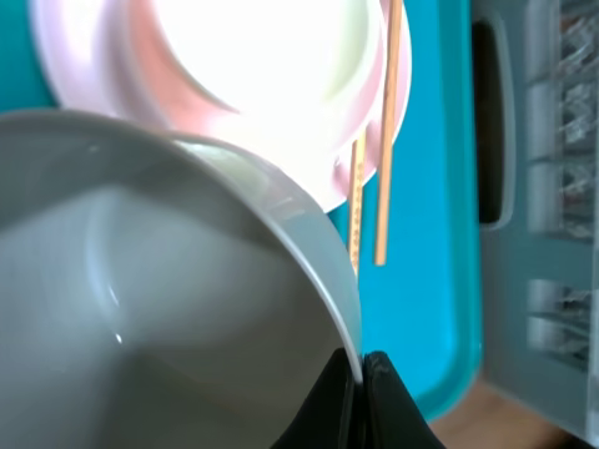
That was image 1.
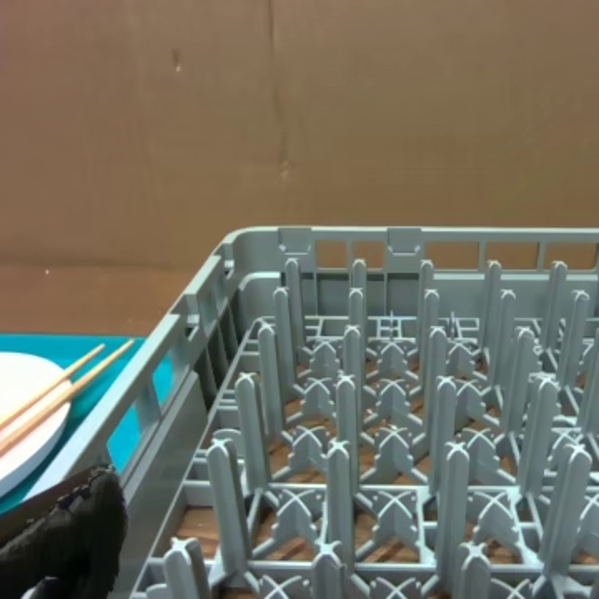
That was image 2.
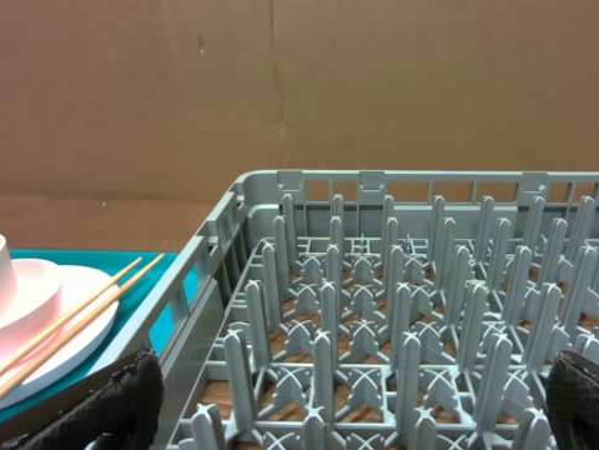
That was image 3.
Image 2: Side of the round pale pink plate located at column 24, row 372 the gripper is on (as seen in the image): right
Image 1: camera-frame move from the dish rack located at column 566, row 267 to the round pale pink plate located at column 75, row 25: 26.2 cm left, 11.5 cm up and 10.3 cm back
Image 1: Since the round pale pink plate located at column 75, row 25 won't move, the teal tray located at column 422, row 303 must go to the left in the image to meet it.
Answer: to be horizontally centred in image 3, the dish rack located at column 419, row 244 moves left.
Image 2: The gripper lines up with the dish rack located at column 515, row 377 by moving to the right.
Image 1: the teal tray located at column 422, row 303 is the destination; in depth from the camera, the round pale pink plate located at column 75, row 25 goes farther
